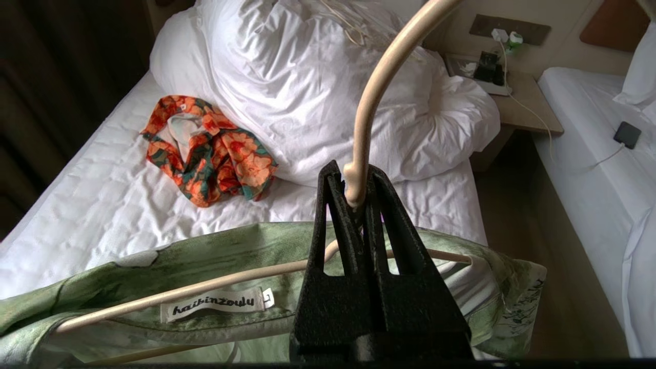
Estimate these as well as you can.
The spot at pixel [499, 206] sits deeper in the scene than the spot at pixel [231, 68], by 0.90 m.
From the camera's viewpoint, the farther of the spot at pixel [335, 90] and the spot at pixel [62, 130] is the spot at pixel [62, 130].
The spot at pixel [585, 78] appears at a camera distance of 1.54 m.
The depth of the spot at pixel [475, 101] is 1.09 m.
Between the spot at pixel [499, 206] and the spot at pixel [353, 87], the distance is 1.33 m.
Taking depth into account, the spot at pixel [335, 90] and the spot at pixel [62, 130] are 1.40 m apart.
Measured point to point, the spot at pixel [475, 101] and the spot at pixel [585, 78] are 0.88 m apart.
